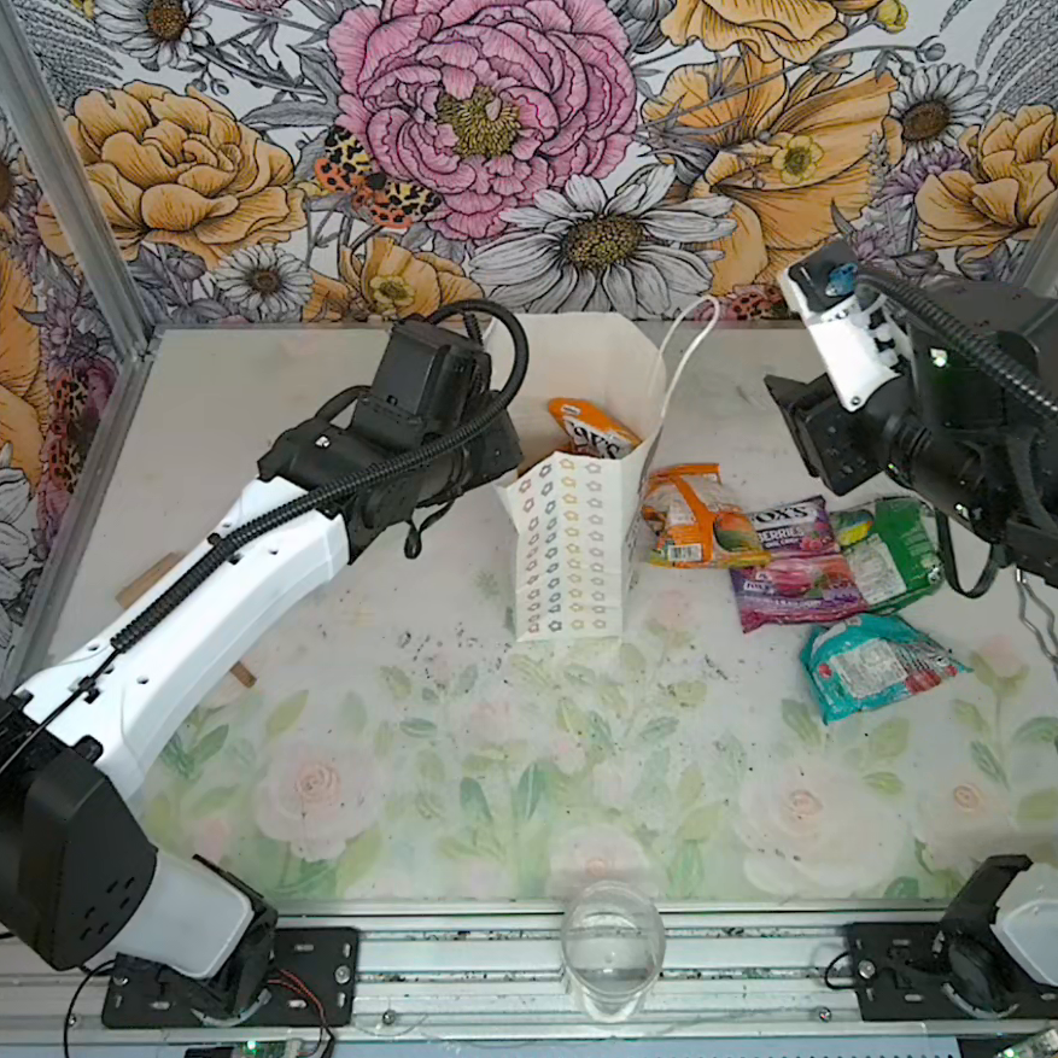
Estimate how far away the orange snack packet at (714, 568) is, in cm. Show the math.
Opposite edges: (658, 572), (769, 563)
True size: about 12.1 cm
Size in pixels = sqrt((769 - 658)^2 + (572 - 563)^2) = 111 px
Focal length: about 920 px
Depth = focal length * true size / size in pixels = 920 * 12.1 / 111 = 100.3 cm
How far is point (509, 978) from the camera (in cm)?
76.9
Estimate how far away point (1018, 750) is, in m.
0.884
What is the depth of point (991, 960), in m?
0.660
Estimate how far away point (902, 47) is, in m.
0.980
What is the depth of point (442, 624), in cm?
96.0
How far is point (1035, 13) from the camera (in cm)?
95.2
